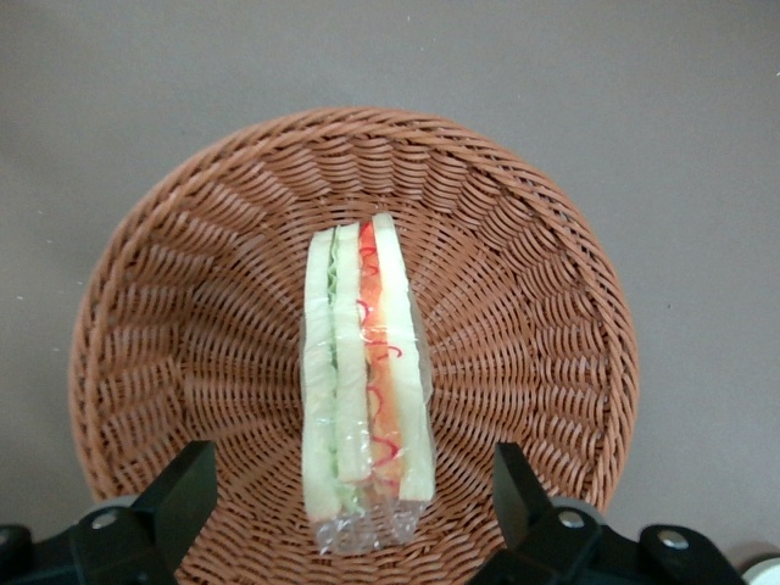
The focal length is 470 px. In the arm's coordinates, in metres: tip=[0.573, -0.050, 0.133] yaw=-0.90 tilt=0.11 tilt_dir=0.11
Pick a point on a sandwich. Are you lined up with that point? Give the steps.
Sandwich: pixel (365, 379)
Going straight down, the gripper lands at: (358, 437)
Offset right in the image ≈ 0.003 m
Offset up in the image ≈ 0.018 m
Image right, in the arm's axes = (cos(yaw), sin(yaw)) = (cos(-0.90), sin(-0.90)) = (0.622, -0.783)
Image up, in the arm's axes = (-sin(yaw), cos(yaw)) = (0.783, 0.622)
Move = offset right × image right + offset up × image up = 0.003 × (0.622, -0.783) + 0.018 × (0.783, 0.622) = (0.016, 0.009) m
Goal = tip + move = (0.573, -0.050) + (0.016, 0.009) = (0.589, -0.041) m
Length of the move = √(0.016² + 0.009²) = 0.018 m
Lined up (within 0.02 m)? 0.018 < 0.02, so yes
